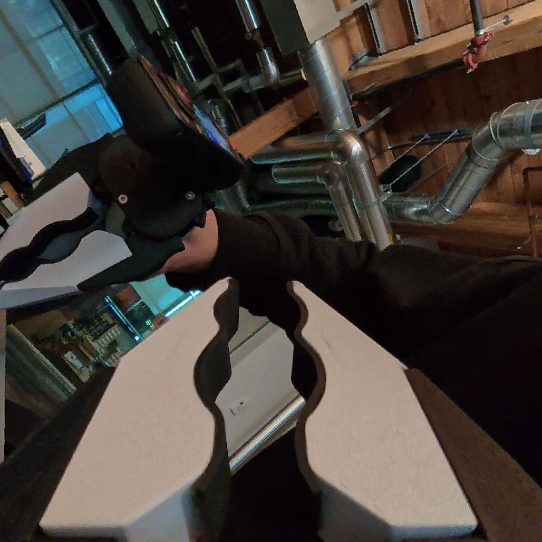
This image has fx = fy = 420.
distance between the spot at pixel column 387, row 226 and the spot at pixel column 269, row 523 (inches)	111
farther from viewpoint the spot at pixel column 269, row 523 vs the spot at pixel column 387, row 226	spot at pixel column 387, row 226
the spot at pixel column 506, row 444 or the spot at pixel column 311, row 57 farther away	spot at pixel column 311, row 57
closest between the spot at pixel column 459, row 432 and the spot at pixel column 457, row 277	spot at pixel column 459, row 432
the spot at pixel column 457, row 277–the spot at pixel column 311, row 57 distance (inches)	107
